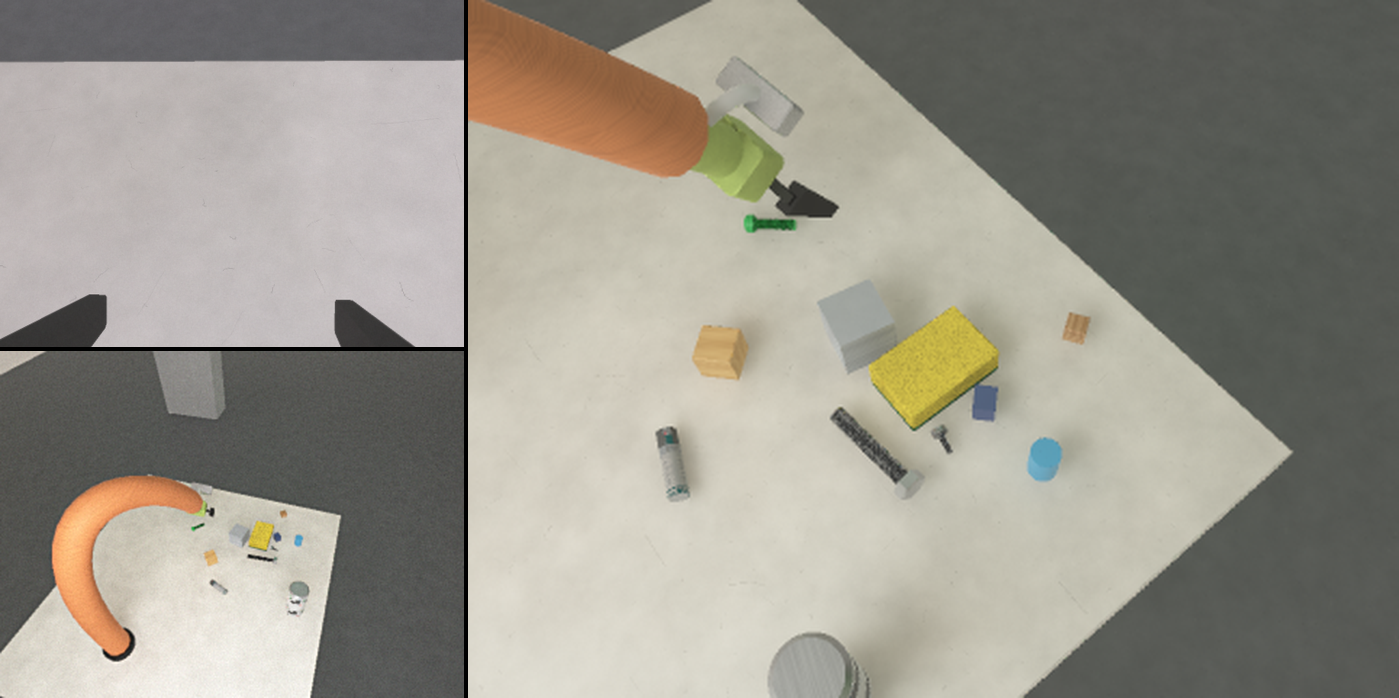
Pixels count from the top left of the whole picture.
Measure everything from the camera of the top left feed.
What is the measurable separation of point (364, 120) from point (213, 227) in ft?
0.351

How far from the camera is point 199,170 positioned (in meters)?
0.234

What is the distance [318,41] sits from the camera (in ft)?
4.064

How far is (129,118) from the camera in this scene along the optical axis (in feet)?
0.877

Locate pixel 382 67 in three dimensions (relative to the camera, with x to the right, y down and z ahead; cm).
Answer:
(9.5, -6.6, 24.8)

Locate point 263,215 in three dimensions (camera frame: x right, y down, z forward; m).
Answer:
(0.017, 0.023, 0.210)

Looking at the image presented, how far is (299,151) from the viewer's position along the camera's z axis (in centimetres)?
22.7

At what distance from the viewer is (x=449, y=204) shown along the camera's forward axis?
0.193 metres

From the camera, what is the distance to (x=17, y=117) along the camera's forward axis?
0.949ft

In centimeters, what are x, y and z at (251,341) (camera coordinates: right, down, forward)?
(0.9, 7.7, 17.8)

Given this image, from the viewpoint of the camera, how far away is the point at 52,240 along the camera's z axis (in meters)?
0.228

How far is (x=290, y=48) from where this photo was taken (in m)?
1.245

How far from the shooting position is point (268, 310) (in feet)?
0.603
